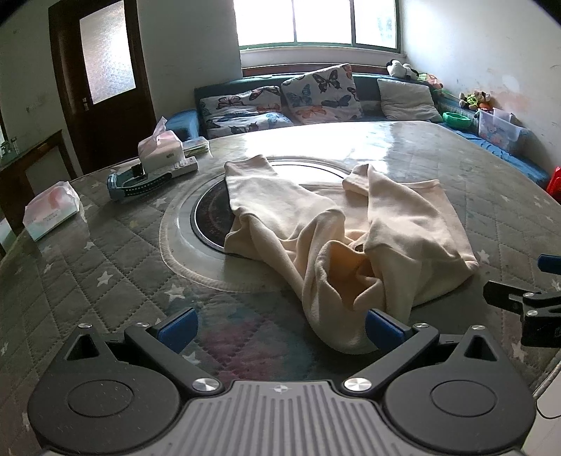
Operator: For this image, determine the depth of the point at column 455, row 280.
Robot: 20.4 cm
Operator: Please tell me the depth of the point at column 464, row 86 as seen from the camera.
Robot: 172.6 cm
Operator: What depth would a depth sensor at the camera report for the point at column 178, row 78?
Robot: 165.5 cm
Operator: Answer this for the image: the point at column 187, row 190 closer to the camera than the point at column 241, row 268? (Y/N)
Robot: N
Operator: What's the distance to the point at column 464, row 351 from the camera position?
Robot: 6.4 cm
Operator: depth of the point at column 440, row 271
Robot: 20.4 cm
